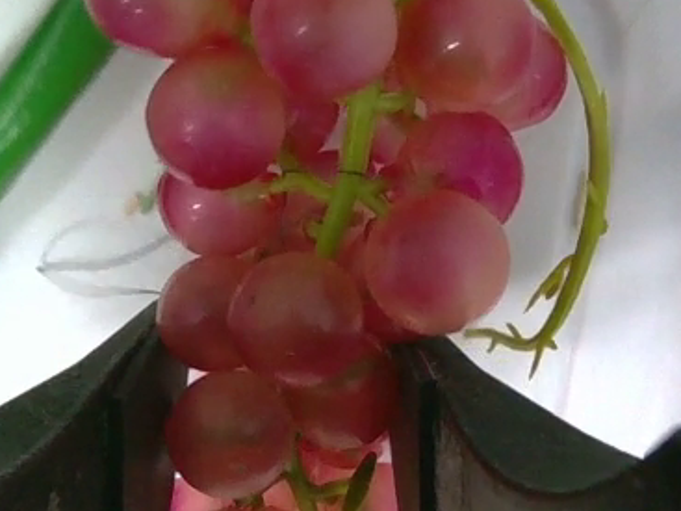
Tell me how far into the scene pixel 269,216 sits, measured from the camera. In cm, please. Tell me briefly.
Somewhere near 11.6 cm.
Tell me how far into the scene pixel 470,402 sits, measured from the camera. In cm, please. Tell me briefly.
Somewhere near 9.6 cm.
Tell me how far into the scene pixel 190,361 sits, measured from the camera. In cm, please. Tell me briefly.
Somewhere near 11.6 cm.
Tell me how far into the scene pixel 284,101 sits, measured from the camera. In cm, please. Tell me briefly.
Somewhere near 10.6 cm.
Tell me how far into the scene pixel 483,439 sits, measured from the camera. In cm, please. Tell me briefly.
Somewhere near 8.3 cm.
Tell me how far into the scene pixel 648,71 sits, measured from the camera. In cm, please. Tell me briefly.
Somewhere near 14.8 cm.
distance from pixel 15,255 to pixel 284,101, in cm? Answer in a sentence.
They're about 7.0 cm apart.
